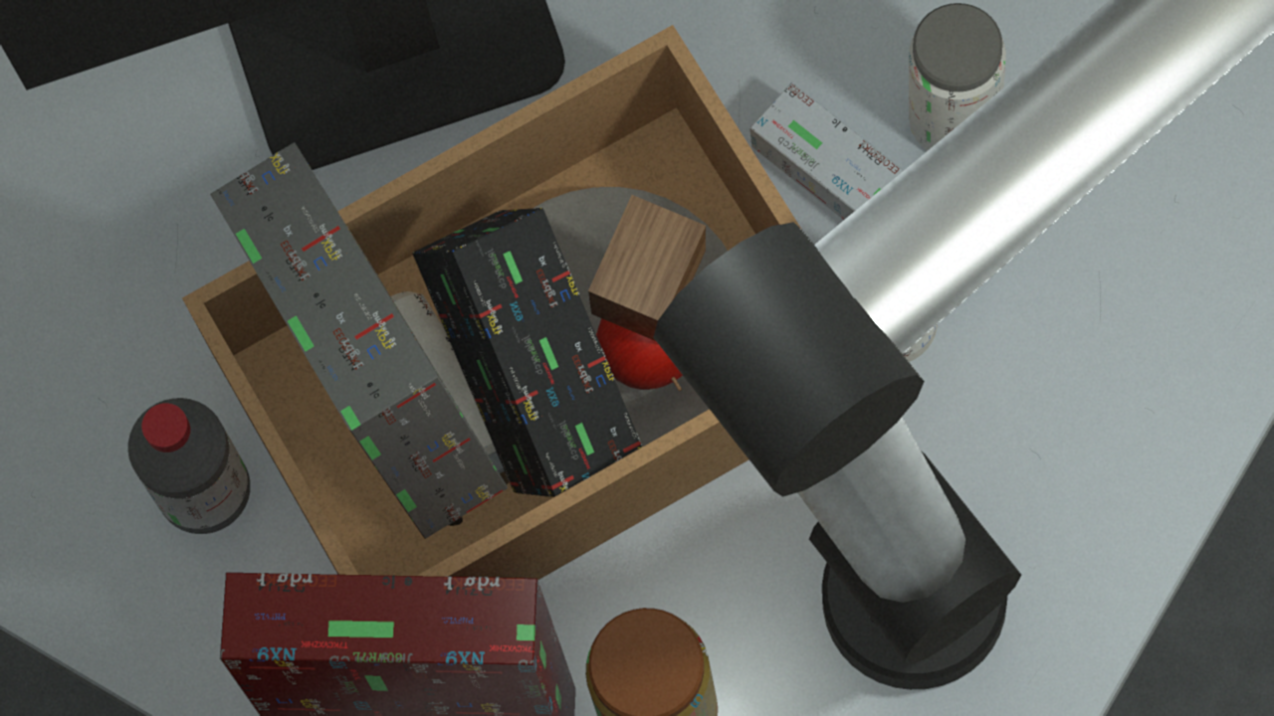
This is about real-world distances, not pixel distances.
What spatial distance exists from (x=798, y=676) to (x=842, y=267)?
714mm

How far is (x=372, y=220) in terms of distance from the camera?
2692 millimetres

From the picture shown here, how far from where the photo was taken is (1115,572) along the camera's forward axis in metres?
2.69

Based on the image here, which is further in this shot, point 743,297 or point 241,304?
point 241,304

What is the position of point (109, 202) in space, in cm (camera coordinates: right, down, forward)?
(-37.3, -11.0, 281.7)

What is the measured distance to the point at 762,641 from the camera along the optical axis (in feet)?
8.82

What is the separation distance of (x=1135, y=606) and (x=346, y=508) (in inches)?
21.30

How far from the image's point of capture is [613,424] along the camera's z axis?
2.62m

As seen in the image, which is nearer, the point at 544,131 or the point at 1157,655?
the point at 544,131

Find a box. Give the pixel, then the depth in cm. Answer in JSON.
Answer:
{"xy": [393, 645], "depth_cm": 239.8}

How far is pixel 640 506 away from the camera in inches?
105.82

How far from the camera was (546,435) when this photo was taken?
8.545 ft

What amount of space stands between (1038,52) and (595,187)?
1.079 ft

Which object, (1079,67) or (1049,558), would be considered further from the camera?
(1049,558)

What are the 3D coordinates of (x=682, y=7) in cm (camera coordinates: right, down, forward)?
(3.2, -25.0, 283.5)

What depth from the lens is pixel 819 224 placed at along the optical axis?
2.78 metres

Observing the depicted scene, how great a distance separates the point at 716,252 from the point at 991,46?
9.64 inches

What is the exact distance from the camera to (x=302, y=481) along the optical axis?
8.592 ft
